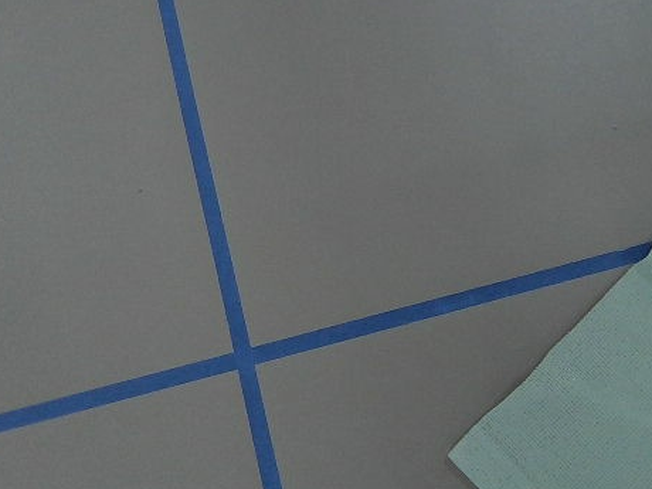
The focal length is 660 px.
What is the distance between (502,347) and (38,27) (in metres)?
0.35

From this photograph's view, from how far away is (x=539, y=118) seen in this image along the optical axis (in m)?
0.41

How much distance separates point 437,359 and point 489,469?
67 mm

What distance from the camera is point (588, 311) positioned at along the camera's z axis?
38.8 cm

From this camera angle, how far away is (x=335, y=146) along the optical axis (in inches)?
16.09

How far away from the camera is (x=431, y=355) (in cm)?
38.5

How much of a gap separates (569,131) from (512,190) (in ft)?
0.18

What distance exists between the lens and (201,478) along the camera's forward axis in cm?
37.8

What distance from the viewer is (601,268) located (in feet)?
1.28

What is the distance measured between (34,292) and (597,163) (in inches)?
13.73

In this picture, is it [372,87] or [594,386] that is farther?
[372,87]

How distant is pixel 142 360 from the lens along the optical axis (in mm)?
390

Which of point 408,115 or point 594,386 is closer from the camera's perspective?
point 594,386

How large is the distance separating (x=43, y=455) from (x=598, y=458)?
0.31 metres

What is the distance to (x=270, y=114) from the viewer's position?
1.357 ft

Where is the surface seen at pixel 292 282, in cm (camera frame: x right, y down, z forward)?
(-2.0, 2.3, 39.5)

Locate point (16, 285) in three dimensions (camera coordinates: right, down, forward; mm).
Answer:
(-181, 24, 400)

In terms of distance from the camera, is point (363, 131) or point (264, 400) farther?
point (363, 131)

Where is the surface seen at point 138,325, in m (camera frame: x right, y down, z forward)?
(-0.109, 0.047, 0.394)

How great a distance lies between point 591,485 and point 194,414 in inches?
8.95

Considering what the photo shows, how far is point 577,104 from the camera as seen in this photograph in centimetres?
40.9
